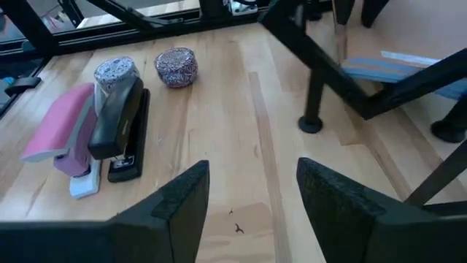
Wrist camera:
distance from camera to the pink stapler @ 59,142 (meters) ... 0.224
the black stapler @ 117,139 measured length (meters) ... 0.119
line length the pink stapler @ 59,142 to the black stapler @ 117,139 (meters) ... 0.051
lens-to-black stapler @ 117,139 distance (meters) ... 0.240
